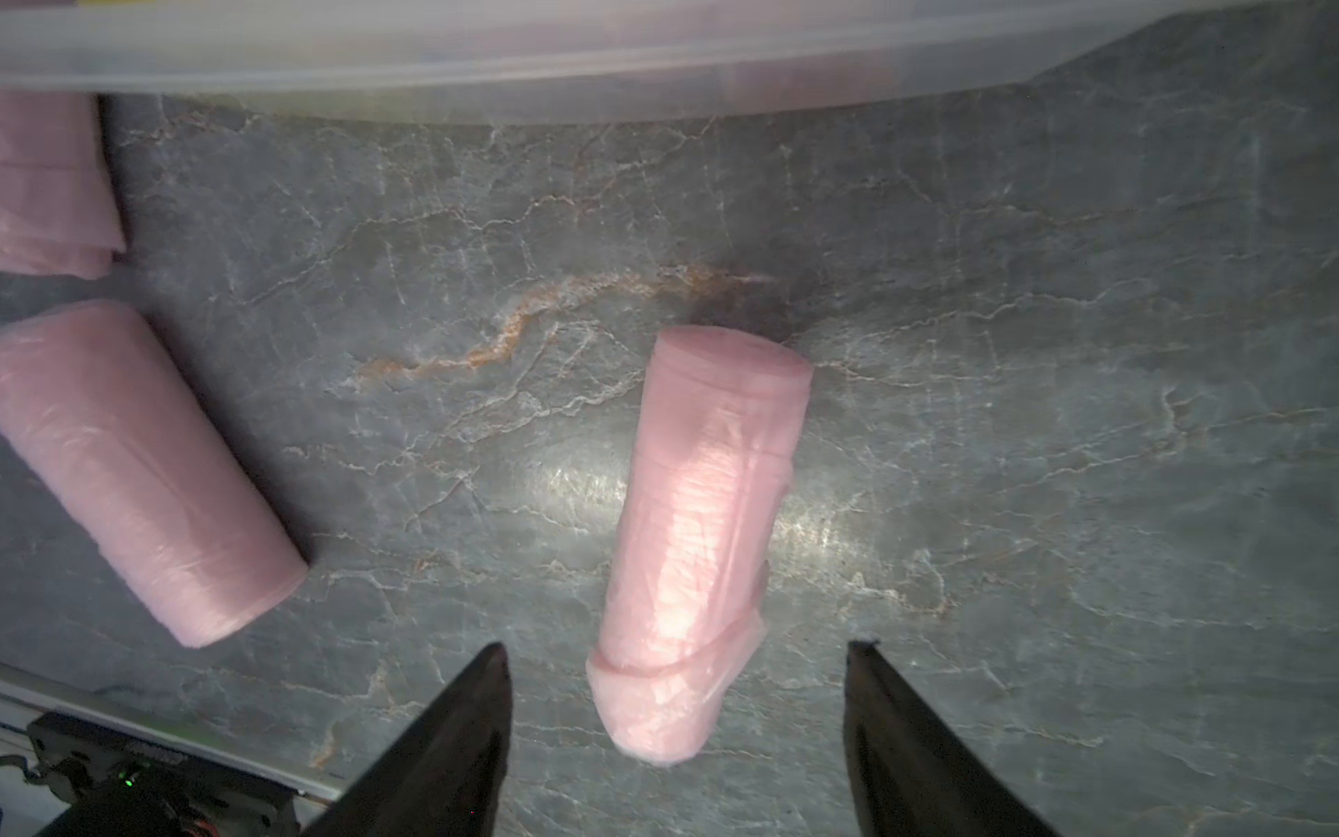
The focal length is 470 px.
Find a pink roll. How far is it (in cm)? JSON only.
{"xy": [727, 385], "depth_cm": 12.2}
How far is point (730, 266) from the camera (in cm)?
15.8
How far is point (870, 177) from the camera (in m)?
0.14
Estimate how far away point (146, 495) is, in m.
0.18
